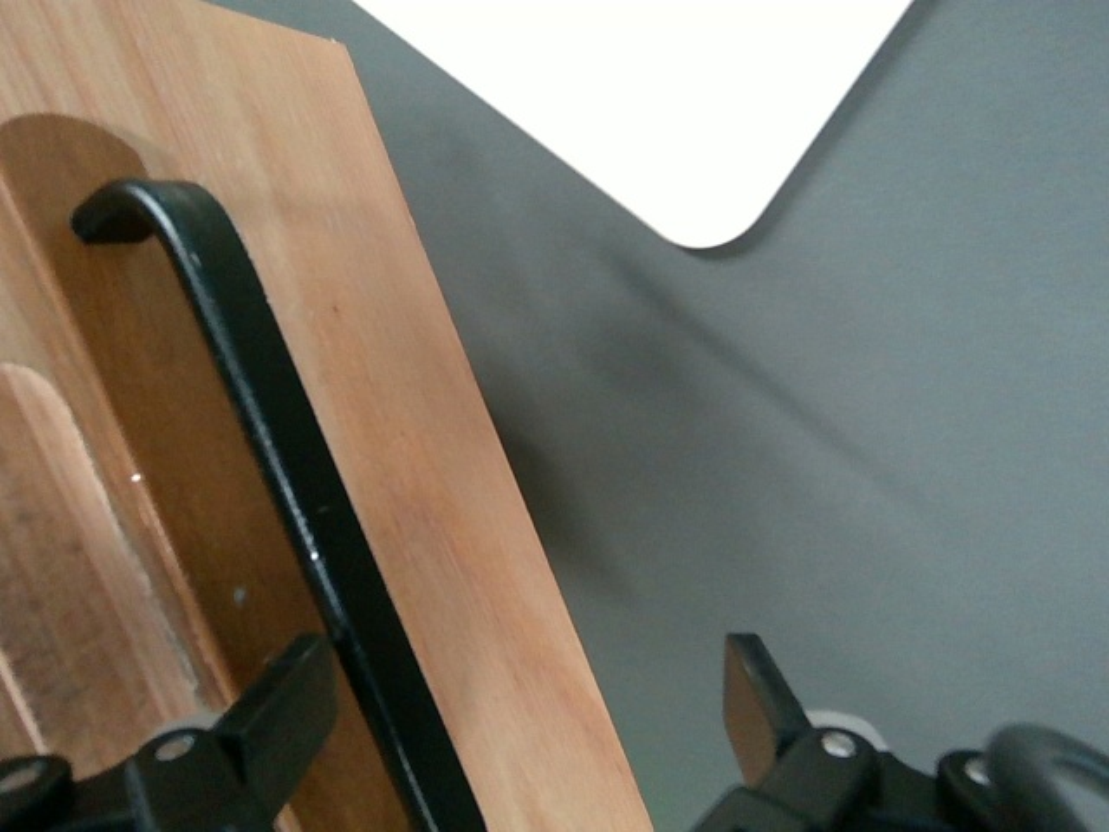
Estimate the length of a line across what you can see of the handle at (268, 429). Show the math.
Physical size ≈ 14.1 cm
Endpoints: (125, 178), (465, 775)
Apparent size = √((465 - 125)² + (775 - 178)²) = 687 px
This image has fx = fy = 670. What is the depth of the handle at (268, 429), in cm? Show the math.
Depth = focal length · physical size / apparent size = 670 · 14.1 / 687 = 13.8 cm
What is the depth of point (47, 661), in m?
0.129
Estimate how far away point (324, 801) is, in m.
0.152
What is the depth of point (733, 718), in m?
0.131
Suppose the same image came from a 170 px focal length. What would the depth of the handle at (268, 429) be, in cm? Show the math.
Depth = focal length · physical size / apparent size = 170 · 14.1 / 687 = 3.5 cm
